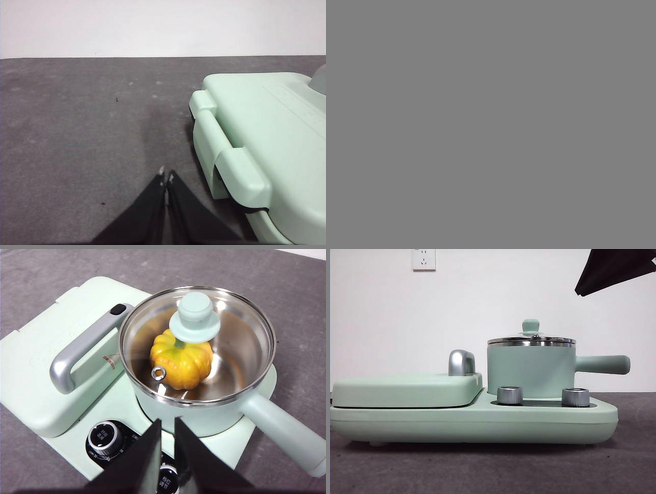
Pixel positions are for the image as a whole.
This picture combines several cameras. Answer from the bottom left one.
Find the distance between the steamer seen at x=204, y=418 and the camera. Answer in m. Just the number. 0.220
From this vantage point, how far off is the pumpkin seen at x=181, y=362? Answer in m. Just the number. 0.270
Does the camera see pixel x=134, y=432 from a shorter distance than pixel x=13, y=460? yes
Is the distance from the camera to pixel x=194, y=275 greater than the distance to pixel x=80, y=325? yes
